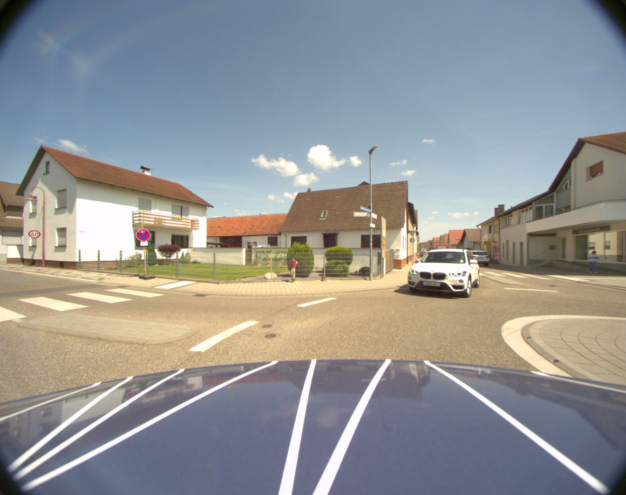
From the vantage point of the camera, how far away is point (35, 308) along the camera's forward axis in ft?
20.2

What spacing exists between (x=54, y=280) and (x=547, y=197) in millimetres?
41489

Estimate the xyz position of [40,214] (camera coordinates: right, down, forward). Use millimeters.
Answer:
(-21742, -2817, 17485)

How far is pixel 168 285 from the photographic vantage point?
9947 mm

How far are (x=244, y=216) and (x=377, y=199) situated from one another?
19.4 meters

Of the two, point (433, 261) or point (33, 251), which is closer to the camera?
point (433, 261)

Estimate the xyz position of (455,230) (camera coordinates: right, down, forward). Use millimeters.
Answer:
(49403, -6916, 77024)

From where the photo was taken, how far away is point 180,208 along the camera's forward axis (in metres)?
21.3

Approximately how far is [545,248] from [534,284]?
18.1 m

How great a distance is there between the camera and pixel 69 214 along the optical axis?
15.2m

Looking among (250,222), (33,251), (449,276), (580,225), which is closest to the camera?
(449,276)

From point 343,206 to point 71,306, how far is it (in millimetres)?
19332

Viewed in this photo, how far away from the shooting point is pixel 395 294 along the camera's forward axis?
8.22m

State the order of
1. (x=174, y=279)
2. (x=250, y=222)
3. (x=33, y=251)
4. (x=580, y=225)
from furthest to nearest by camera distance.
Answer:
1. (x=250, y=222)
2. (x=33, y=251)
3. (x=580, y=225)
4. (x=174, y=279)

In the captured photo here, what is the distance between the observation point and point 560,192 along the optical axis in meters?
22.3

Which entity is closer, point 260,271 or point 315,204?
point 260,271

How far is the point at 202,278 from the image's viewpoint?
1102 centimetres

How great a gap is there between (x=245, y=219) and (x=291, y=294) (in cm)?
2508

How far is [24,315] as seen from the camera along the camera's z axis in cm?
556

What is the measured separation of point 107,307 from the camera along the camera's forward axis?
645 centimetres

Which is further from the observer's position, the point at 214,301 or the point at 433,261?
the point at 433,261

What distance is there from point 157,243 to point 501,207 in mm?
50392

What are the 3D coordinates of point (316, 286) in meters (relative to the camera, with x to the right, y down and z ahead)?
(0.09, 1.57, 9.50)
